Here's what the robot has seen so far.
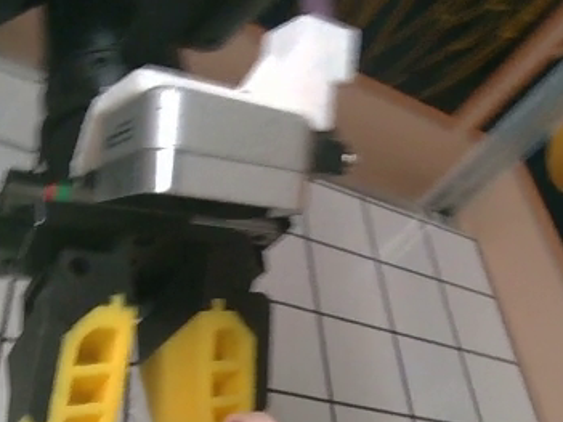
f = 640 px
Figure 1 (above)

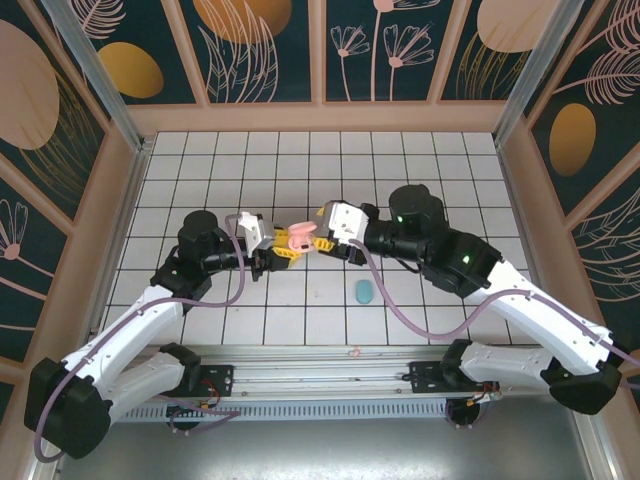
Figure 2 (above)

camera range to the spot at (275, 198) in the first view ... 14.3 centimeters
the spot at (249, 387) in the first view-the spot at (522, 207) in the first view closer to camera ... the spot at (249, 387) in the first view
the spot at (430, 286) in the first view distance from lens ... 78.9 centimeters
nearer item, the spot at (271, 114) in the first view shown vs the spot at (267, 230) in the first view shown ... the spot at (271, 114) in the first view shown
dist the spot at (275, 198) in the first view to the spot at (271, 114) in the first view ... 1.9 centimeters
